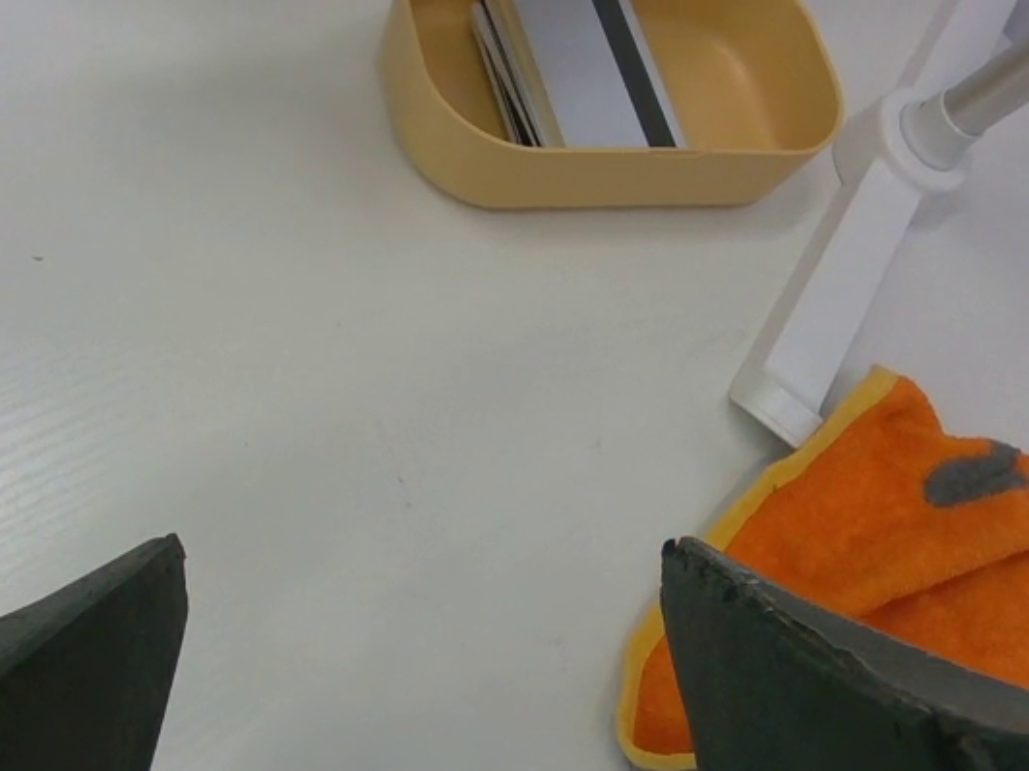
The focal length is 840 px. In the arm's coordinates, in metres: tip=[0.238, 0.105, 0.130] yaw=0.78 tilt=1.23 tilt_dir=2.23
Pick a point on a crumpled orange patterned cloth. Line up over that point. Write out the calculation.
Crumpled orange patterned cloth: pixel (968, 553)
Spot straight below the gripper: (302, 633)
Error right in the picture ≈ 0.231 m
Error up in the picture ≈ 0.030 m
Picture right, in the arm's axes = (cos(yaw), sin(yaw)) = (cos(0.78), sin(0.78)) = (0.711, 0.703)
Picture up, in the arm's axes = (-sin(yaw), cos(yaw)) = (-0.703, 0.711)
Move = error right × picture right + error up × picture up = 0.231 × (0.711, 0.703) + 0.030 × (-0.703, 0.711) = (0.143, 0.184) m
Goal = tip + move = (0.238, 0.105) + (0.143, 0.184) = (0.381, 0.289) m
Length of the move = √(0.143² + 0.184²) = 0.233 m
Lined up already (within 0.02 m)? 0.233 ≥ 0.02, so no
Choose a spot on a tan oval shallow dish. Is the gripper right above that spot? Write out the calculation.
Tan oval shallow dish: pixel (621, 182)
Spot straight below the gripper: (302, 633)
Error right in the picture ≈ 0.111 m
Error up in the picture ≈ 0.172 m
Picture right, in the arm's axes = (cos(yaw), sin(yaw)) = (cos(0.78), sin(0.78)) = (0.711, 0.703)
Picture up, in the arm's axes = (-sin(yaw), cos(yaw)) = (-0.703, 0.711)
Move = error right × picture right + error up × picture up = 0.111 × (0.711, 0.703) + 0.172 × (-0.703, 0.711) = (-0.042, 0.200) m
Goal = tip + move = (0.238, 0.105) + (-0.042, 0.200) = (0.196, 0.305) m
Length of the move = √((-0.042)² + 0.200²) = 0.204 m
Lined up (within 0.02 m)? 0.204 ≥ 0.02, so no
